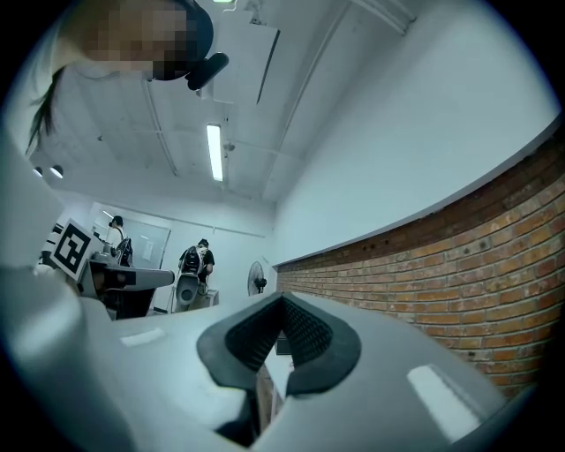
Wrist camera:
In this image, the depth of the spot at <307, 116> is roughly 160.3 centimetres.
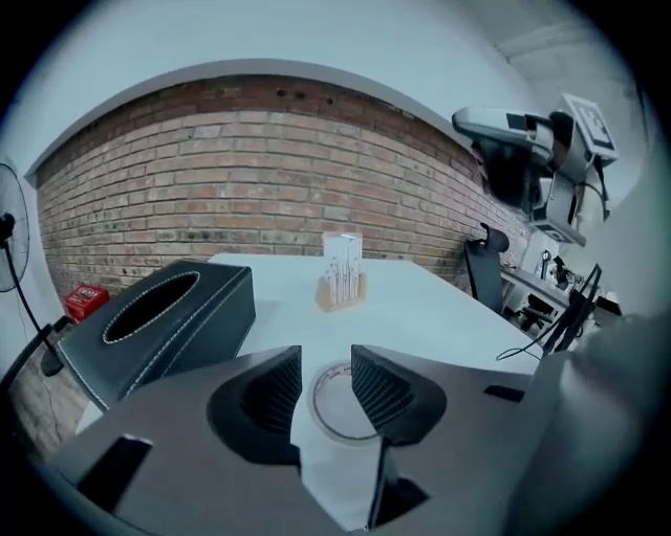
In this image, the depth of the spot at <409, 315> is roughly 31.1 centimetres.
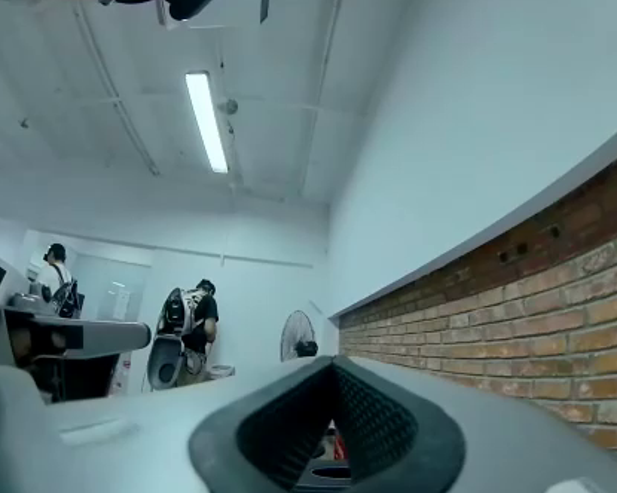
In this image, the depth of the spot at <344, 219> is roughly 246.2 centimetres.
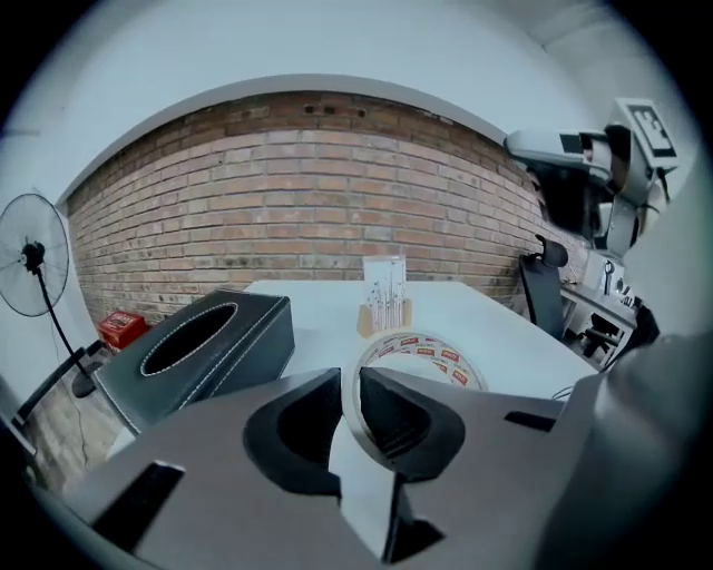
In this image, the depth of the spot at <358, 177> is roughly 58.0 centimetres.
